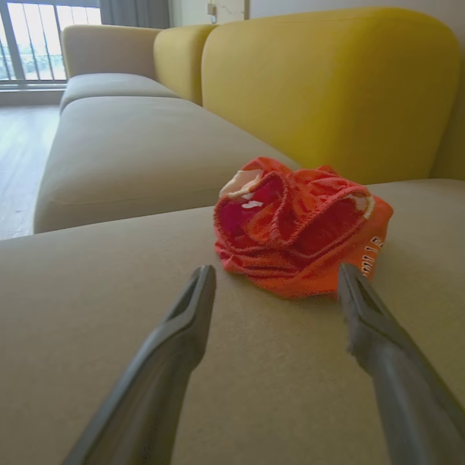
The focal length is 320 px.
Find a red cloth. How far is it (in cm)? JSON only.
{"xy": [301, 220], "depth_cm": 26.5}
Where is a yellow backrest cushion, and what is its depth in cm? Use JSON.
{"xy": [333, 81], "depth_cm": 69.2}
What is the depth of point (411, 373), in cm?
6.4
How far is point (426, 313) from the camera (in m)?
0.277
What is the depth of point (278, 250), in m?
0.274
